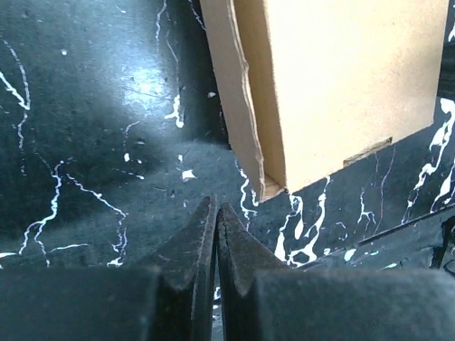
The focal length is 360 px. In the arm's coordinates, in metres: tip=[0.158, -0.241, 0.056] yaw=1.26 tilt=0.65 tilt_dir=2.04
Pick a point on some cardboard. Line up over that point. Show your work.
Cardboard: pixel (327, 33)
Going straight down, the gripper lands at: (179, 169)
Gap right in the picture ~ 0.038 m
Gap up in the picture ~ 0.069 m
Picture right, in the arm's axes = (cos(yaw), sin(yaw)) = (cos(1.26), sin(1.26)) = (0.306, 0.952)
Picture up, in the arm's axes = (-sin(yaw), cos(yaw)) = (-0.952, 0.306)
Move = gap right * picture right + gap up * picture up = 0.038 * (0.306, 0.952) + 0.069 * (-0.952, 0.306) = (-0.054, 0.057) m
Target = tip + move = (0.158, -0.241) + (-0.054, 0.057) = (0.104, -0.184) m
Distance to move = sqrt((-0.054)**2 + 0.057**2) = 0.079 m
Lined up before moving (within 0.02 m)? 0.079 >= 0.02, so no
